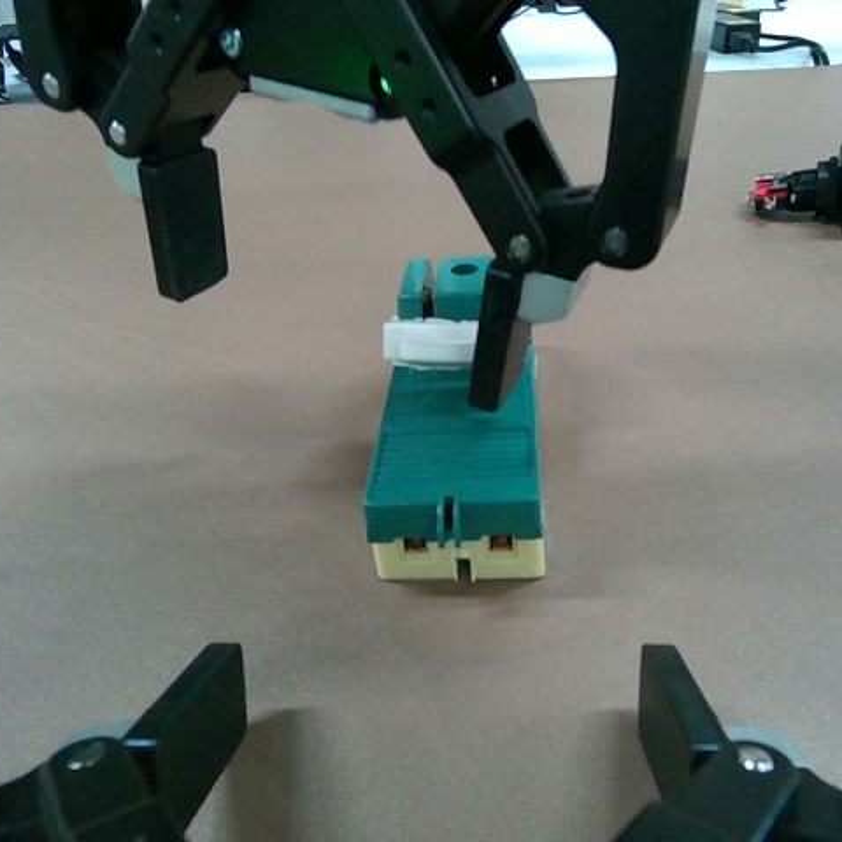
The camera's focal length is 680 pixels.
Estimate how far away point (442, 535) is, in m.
0.16
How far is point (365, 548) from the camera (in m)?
0.19
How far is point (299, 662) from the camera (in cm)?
16.1
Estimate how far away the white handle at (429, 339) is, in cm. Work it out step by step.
True span ≈ 1.4 cm
Edge pixels: (428, 366), (430, 318)
Span in the image = √((430 - 428)² + (366 - 318)²) = 48 px
Depth = focal length · true span / span in the image = 680 · 1.4 / 48 = 19.8 cm
